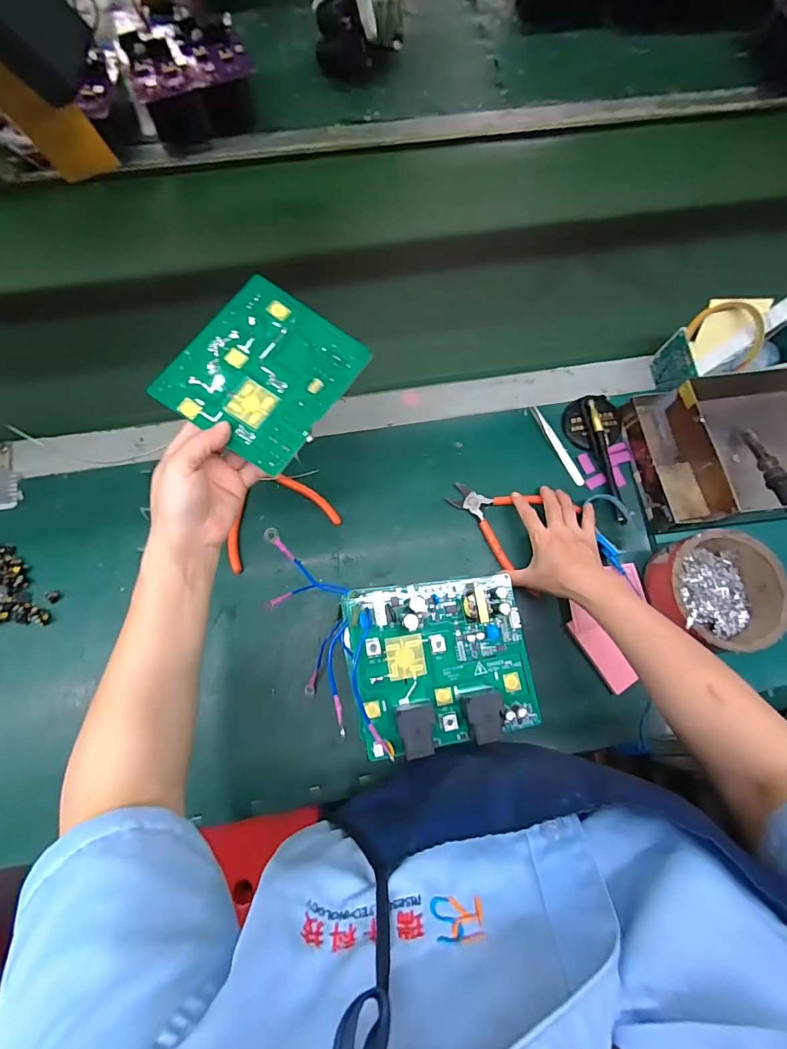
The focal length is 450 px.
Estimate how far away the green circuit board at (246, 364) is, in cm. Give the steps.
Edge pixels: (302, 303), (201, 429)
Real span across the view ≈ 12.5 cm
Span in pixels = √((302 − 201)² + (429 − 303)²) = 161 px
Depth = focal length × real span ÷ span in pixels = 450 × 12.5 ÷ 161 = 34.9 cm
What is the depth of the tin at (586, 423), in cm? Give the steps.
Edge pixels: (561, 423), (620, 423)
Real span across the view ≈ 7.3 cm
Span in pixels = 620 − 561 = 59 px
Depth = focal length × real span ÷ span in pixels = 450 × 7.3 ÷ 59 = 55.7 cm
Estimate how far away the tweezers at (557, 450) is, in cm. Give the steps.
Edge pixels: (532, 406), (582, 486)
Real span across the view ≈ 11.5 cm
Span in pixels = √((582 − 532)² + (486 − 406)²) = 94 px
Depth = focal length × real span ÷ span in pixels = 450 × 11.5 ÷ 94 = 55.1 cm
